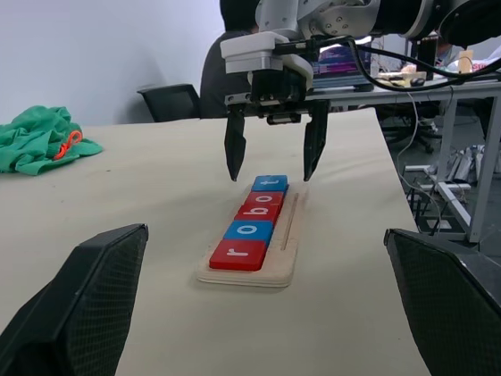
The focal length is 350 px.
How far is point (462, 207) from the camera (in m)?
1.543
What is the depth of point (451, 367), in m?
0.069
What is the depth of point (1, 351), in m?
0.055
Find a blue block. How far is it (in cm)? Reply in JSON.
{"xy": [242, 229], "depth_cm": 25.3}
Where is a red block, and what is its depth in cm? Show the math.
Position in the image: (234, 254)
Edge pixels: (214, 254), (265, 256)
Size in the image = sqrt((265 - 214)^2 + (256 - 254)^2) = 51 px
Real size: about 3.2 cm
Depth = focal length * real size / size in the image = 350 * 3.2 / 51 = 22.0 cm
